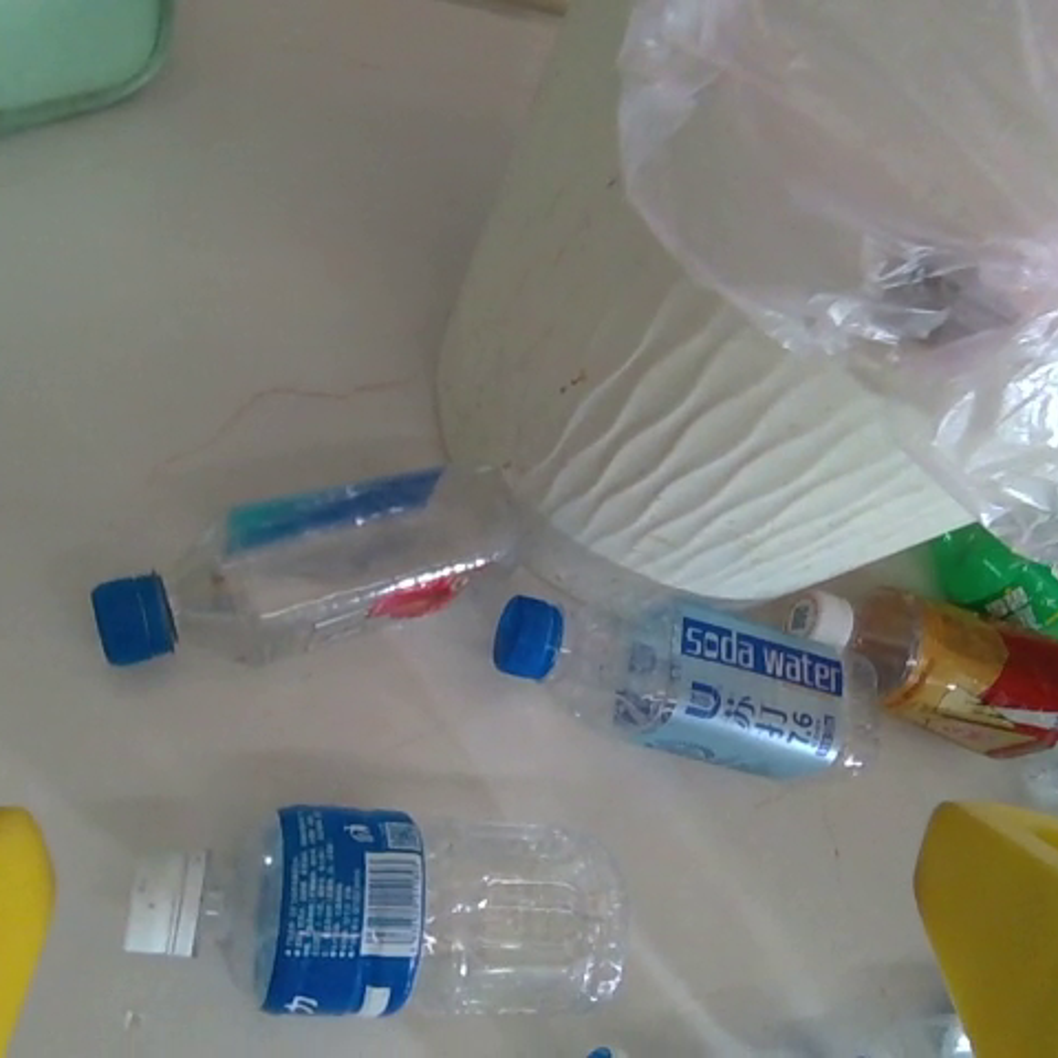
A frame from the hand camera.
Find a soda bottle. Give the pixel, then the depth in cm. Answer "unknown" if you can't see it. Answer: 730,695, 33.8 cm
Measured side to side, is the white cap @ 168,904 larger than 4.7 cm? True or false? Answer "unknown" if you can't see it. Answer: False.
